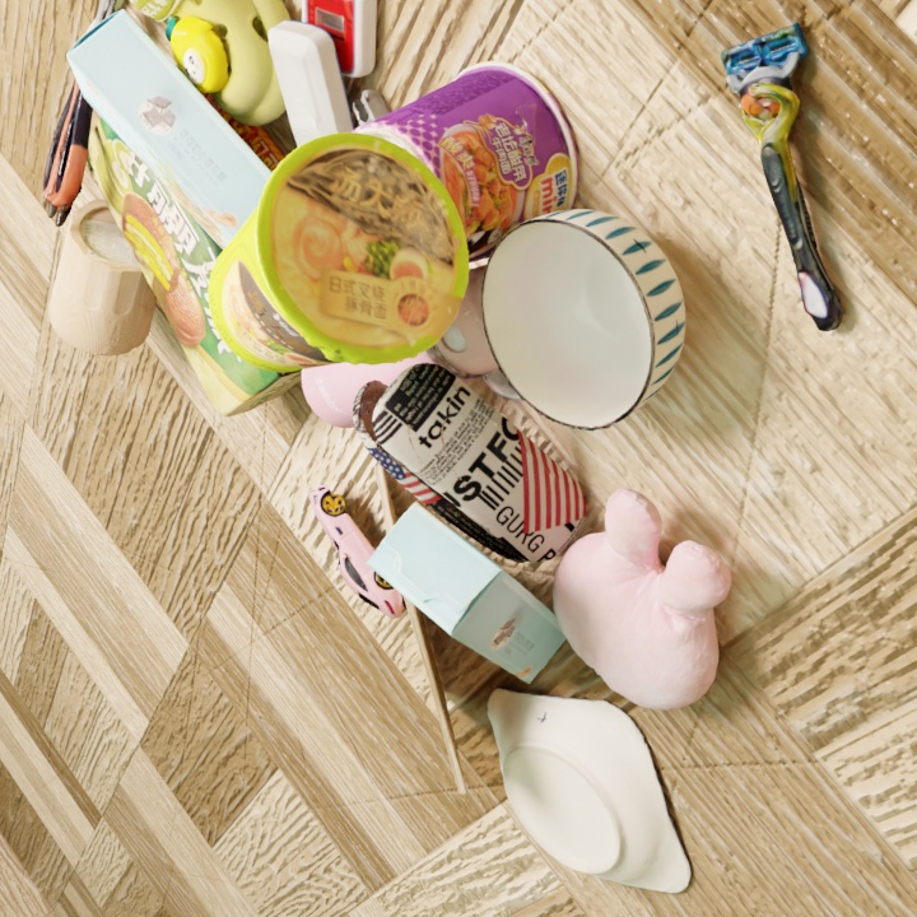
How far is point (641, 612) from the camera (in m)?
0.681
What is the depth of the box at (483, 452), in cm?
73.8
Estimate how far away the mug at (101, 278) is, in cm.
96.9
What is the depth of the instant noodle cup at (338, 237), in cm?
60.4
